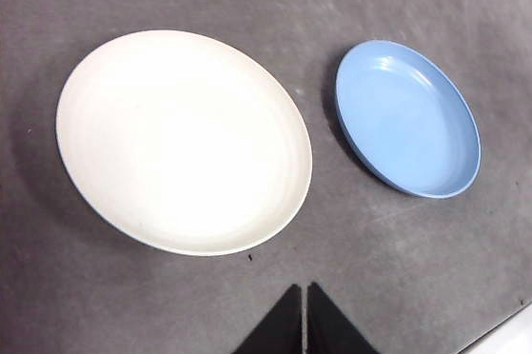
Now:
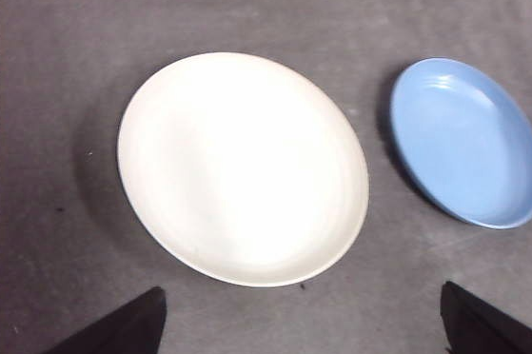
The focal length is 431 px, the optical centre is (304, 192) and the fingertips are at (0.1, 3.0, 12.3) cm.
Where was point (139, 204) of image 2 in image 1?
[81, 180]
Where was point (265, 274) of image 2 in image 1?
[211, 245]
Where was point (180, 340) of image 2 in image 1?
[126, 311]
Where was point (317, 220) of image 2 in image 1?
[262, 194]
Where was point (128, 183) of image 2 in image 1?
[68, 159]
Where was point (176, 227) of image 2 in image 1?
[119, 202]
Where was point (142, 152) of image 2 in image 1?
[82, 129]
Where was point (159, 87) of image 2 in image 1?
[98, 64]
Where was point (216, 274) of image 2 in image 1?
[161, 245]
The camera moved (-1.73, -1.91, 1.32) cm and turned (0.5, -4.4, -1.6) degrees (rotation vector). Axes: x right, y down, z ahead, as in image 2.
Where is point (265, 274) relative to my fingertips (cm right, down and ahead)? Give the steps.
Same point in image 1: (211, 245)
Lens distortion: small
With the camera's turn undone = (211, 245) rotated by (-0.5, 4.4, 1.6) degrees = (244, 246)
Disparity in y = 246 − 274 = -28 px
Pixels from centre = 246 − 192 = 54 px
Depth = (focal length × move down − pixels from centre × move ahead) / disparity = (431 × (-1.91) − 54 × 1.32) / (-28) = (-823.21 − 71.28) / (-28) = -894.49 / (-28) = 31.9 cm
Right of the camera = (x − centre x) × depth / focal length = (265 − 304) × 31.9 / 431 = -2.9 cm
Down from the camera = (y − centre y) × depth / focal length = (274 − 192) × 31.9 / 431 = 6.1 cm
From the fingertips = (right, down, depth) − fingertips = (-2.9, 6.1, 31.9) − (0.1, 3.0, 12.3) = (-3.0, 3.1, 19.6) cm
Would closing now pinch that exact spot? no
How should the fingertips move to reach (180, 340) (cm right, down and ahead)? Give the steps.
Same point in image 1: (126, 311)
Lens distortion: small
With the camera's turn undone = (126, 311) rotated by (-0.5, 4.4, 1.6) degrees = (160, 307)
Disparity in y = 307 − 340 = -33 px
Pixels from centre = 307 − 192 = 115 px
Depth = (focal length × move down − pixels from centre × move ahead) / disparity = (431 × (-1.91) − 115 × 1.32) / (-33) = (-823.21 − 151.8) / (-33) = -975.01 / (-33) = 29.5 cm
Right of the camera = (x − centre x) × depth / focal length = (180 − 304) × 29.5 / 431 = -8.5 cm
Down from the camera = (y − centre y) × depth / focal length = (340 − 192) × 29.5 / 431 = 10.1 cm
From the fingertips = (right, down, depth) − fingertips = (-8.5, 10.1, 29.5) − (0.1, 3.0, 12.3) = (-8.6, 7.1, 17.2) cm
Would closing now pinch that exact spot? no
